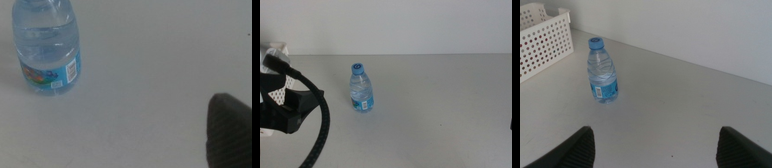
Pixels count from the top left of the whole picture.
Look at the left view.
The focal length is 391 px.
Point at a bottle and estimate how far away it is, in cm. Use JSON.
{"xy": [47, 31], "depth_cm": 36.0}
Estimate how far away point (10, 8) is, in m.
0.526
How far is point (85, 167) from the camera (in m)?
0.386
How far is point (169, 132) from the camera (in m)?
0.404
